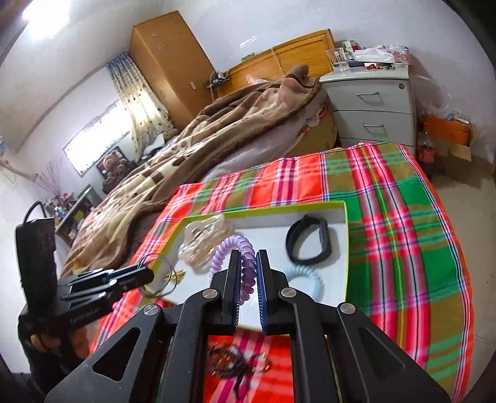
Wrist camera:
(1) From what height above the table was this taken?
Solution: 192mm
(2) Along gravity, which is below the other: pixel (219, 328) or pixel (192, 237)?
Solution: Pixel (192, 237)
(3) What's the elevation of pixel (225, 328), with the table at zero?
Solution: 126mm
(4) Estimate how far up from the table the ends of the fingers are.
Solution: 91mm
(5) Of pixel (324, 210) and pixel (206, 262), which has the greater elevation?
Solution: Pixel (324, 210)
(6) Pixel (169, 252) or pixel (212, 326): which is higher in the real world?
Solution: Pixel (212, 326)
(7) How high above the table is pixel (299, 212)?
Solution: 20mm
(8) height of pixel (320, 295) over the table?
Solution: 0mm
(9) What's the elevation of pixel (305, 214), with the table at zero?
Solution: 17mm
